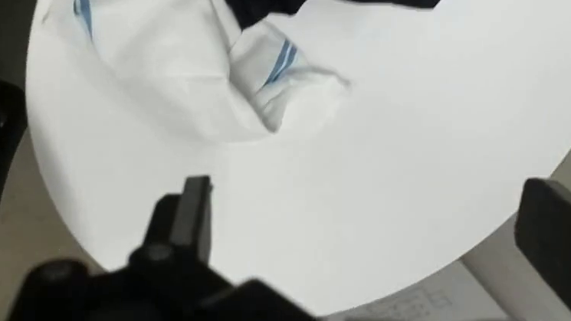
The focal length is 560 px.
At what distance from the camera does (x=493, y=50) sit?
2.526 ft

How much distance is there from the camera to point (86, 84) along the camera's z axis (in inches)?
25.51

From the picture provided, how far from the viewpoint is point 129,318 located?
0.361 ft

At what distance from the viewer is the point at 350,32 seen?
2.196ft

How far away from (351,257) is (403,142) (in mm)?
213

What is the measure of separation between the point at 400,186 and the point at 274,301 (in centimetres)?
78.3

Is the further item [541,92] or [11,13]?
[11,13]

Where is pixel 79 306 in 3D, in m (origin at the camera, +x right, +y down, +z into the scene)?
(-0.036, 0.025, 0.097)

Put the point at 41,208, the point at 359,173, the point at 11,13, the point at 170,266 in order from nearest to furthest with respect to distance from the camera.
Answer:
the point at 170,266 < the point at 359,173 < the point at 11,13 < the point at 41,208

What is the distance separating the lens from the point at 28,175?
5.065 ft

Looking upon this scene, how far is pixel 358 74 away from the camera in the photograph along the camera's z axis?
0.717 metres

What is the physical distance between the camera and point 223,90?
565 millimetres

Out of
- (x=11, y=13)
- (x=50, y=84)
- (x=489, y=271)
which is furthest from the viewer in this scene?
(x=489, y=271)

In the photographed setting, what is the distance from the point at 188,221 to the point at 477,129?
779 millimetres

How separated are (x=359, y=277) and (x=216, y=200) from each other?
29.4cm

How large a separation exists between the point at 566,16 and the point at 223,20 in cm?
49.3

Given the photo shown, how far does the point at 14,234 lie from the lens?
1640 millimetres

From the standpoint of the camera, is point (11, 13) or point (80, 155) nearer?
point (80, 155)

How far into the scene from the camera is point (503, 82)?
808 millimetres

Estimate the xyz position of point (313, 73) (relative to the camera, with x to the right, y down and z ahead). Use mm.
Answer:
(32, -101, 649)

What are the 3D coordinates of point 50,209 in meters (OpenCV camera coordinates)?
(-0.688, 0.144, 1.625)

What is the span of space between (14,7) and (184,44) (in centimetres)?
95.4

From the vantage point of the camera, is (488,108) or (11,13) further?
(11,13)
